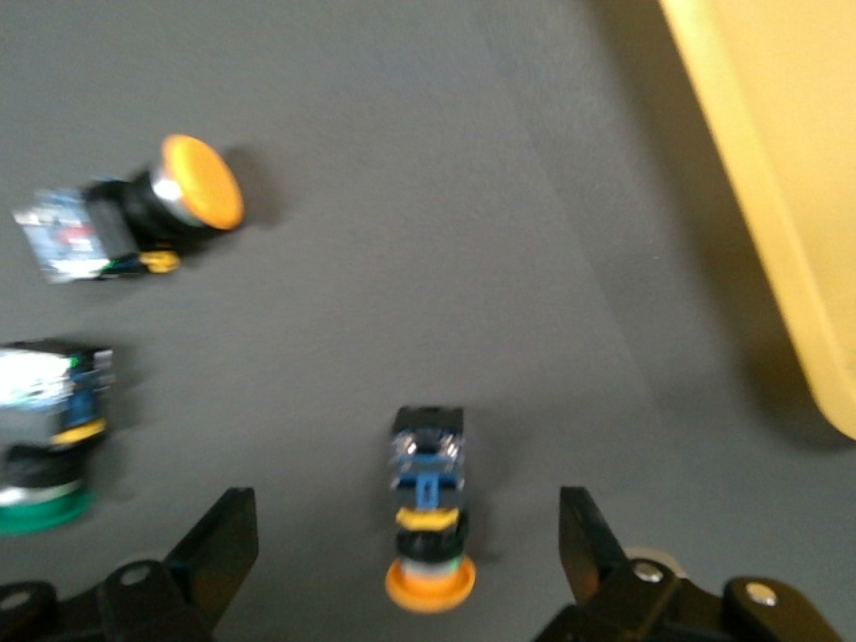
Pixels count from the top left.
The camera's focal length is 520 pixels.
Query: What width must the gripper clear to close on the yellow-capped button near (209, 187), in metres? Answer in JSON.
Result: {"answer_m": 0.039}
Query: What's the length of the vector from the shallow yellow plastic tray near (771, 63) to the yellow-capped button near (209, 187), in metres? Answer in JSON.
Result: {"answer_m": 0.232}
